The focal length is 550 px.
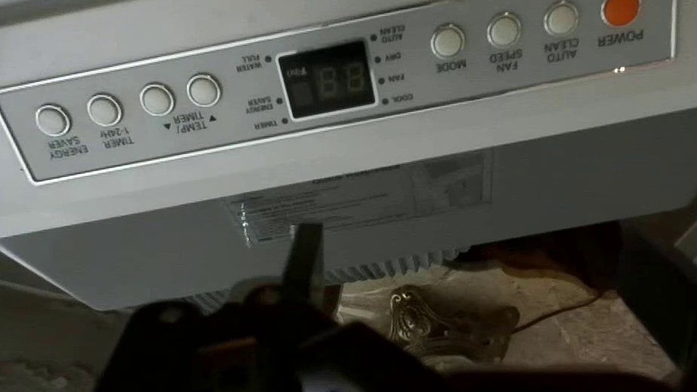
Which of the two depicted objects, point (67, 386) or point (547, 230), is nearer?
point (547, 230)

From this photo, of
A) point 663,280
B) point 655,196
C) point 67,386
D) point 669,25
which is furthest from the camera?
point 67,386

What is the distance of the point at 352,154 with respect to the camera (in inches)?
10.69

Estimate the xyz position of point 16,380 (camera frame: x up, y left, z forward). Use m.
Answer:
(-0.405, 0.729, 1.236)

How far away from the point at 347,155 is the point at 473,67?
0.073m

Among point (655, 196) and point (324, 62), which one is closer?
point (324, 62)

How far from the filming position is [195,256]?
359mm

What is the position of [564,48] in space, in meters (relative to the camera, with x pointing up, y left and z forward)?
(0.068, -0.099, 0.248)

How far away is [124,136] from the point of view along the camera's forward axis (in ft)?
0.875

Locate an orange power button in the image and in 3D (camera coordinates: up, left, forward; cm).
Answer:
(620, 7), at (8.3, -12.0, 23.9)

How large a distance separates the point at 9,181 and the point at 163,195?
0.075 meters

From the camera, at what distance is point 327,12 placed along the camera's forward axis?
0.241m

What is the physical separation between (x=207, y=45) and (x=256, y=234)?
0.441 feet

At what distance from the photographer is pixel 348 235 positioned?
353mm

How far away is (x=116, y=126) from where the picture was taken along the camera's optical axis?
26.4 cm

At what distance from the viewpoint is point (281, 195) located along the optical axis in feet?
1.023

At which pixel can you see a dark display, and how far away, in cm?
(327, 80), 25.5 cm

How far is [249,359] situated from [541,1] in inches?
7.96

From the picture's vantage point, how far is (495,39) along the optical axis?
246 millimetres
